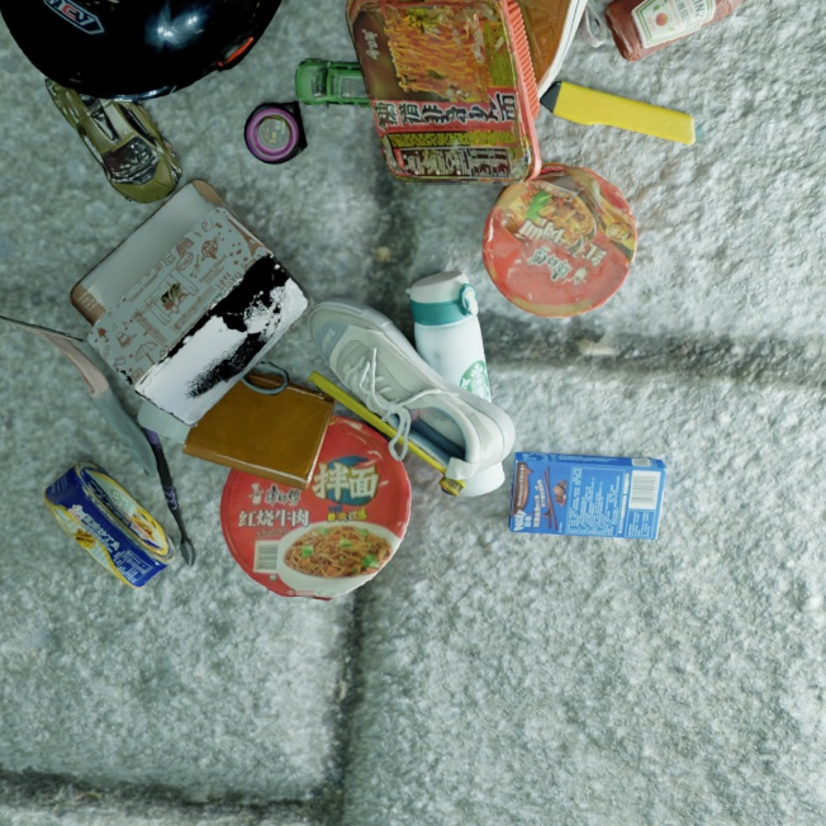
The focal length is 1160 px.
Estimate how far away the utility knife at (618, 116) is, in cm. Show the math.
Edge pixels: (543, 94), (696, 135)
Physical span across the line of sight ≈ 14.7 cm
Span in pixels = √((696 - 543)² + (135 - 94)²) = 158 px
Depth = focal length × physical span / span in pixels = 1160 × 14.7 / 158 = 107.9 cm
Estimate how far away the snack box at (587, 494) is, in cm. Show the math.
Edge pixels: (511, 491), (662, 499)
Physical span across the line of sight ≈ 15.8 cm
Span in pixels = √((662 - 511)² + (499 - 491)²) = 151 px
Depth = focal length × physical span / span in pixels = 1160 × 15.8 / 151 = 121.4 cm
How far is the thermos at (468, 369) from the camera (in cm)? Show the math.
Edge pixels: (451, 270), (485, 492)
Physical span across the line of sight ≈ 22.3 cm
Span in pixels = √((485 - 451)² + (492 - 270)²) = 225 px
Depth = focal length × physical span / span in pixels = 1160 × 22.3 / 225 = 115.0 cm
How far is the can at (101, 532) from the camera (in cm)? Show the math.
Edge pixels: (59, 475), (158, 574)
Physical span across the line of sight ≈ 14.7 cm
Span in pixels = √((158 - 59)² + (574 - 475)²) = 140 px
Depth = focal length × physical span / span in pixels = 1160 × 14.7 / 140 = 121.8 cm
